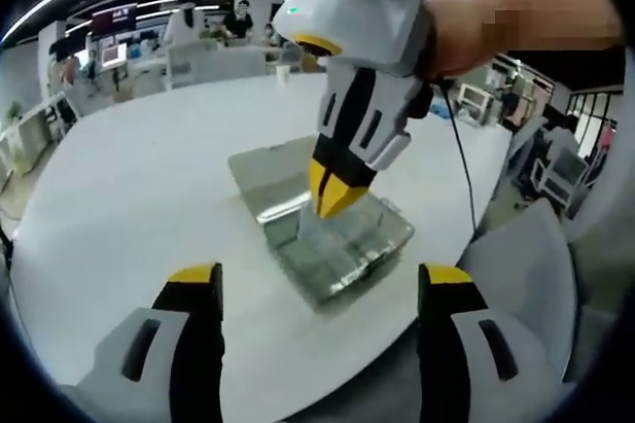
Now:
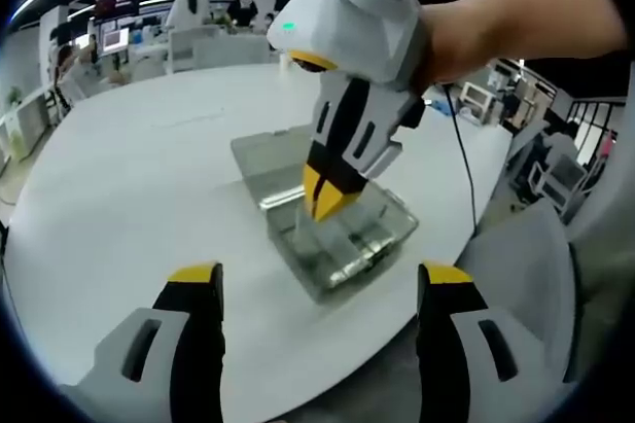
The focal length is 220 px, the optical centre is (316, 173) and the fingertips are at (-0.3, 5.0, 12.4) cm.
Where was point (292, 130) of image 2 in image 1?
[288, 144]
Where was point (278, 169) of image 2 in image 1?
[275, 183]
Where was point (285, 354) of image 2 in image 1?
[284, 362]
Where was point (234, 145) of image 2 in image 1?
[231, 162]
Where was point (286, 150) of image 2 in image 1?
[282, 164]
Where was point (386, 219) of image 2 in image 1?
[383, 228]
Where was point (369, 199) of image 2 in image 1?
[366, 208]
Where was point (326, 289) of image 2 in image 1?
[325, 298]
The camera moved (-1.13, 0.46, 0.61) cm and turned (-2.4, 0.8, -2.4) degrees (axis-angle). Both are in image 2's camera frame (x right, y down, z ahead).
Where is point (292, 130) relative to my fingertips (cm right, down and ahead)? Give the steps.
Match in image 1: (288, 144)
Lens distortion: small
Without the rotation = (288, 144) rotated by (2.4, -0.8, 2.4) degrees = (286, 133)
Shift in x = 286 - 292 = -6 px, too small to triangulate
Depth by eye ≈ 35.0 cm
Right of the camera ≈ -3.9 cm
Down from the camera ≈ -7.0 cm
Offset = (right, down, depth) - fingertips = (-3.9, -7.0, 35.0) - (-0.3, 5.0, 12.4) = (-3.6, -12.0, 22.6) cm
Between the fingers? no
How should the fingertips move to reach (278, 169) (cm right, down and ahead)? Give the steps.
Match in image 1: (275, 183)
Lens distortion: small
Without the rotation = (275, 183) rotated by (2.4, -0.8, 2.4) degrees = (272, 172)
Shift in x = 272 - 278 = -6 px, too small to triangulate
Depth by eye ≈ 30.2 cm
Right of the camera = (x - centre x) · depth / focal length = (278 - 316) · 30.2 / 220 = -5.2 cm
Down from the camera = (y - centre y) · depth / focal length = (169 - 173) · 30.2 / 220 = -0.5 cm
Offset = (right, down, depth) - fingertips = (-5.2, -0.5, 30.2) - (-0.3, 5.0, 12.4) = (-4.9, -5.5, 17.8) cm
Between the fingers? no
